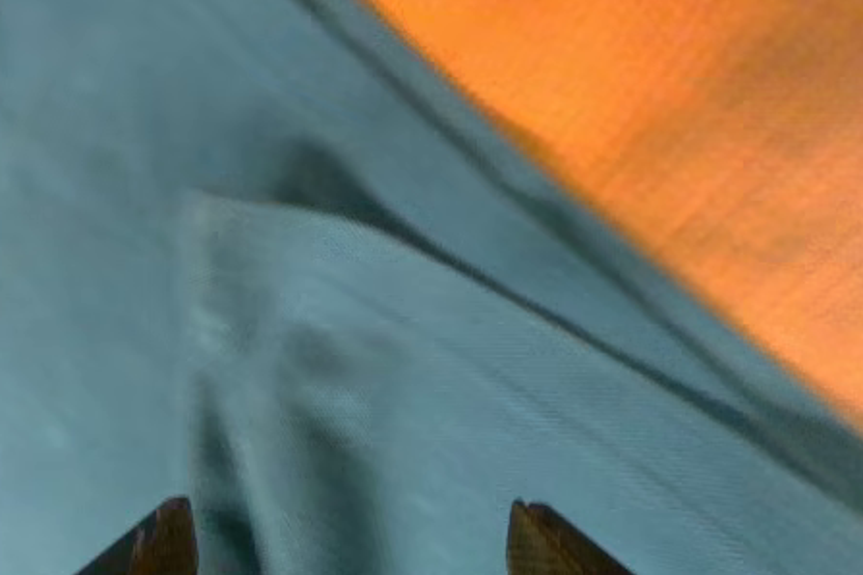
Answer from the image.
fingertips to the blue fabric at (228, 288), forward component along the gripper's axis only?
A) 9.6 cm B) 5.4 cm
A)

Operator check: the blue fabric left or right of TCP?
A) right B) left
B)

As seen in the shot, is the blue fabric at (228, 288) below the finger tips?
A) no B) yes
A)

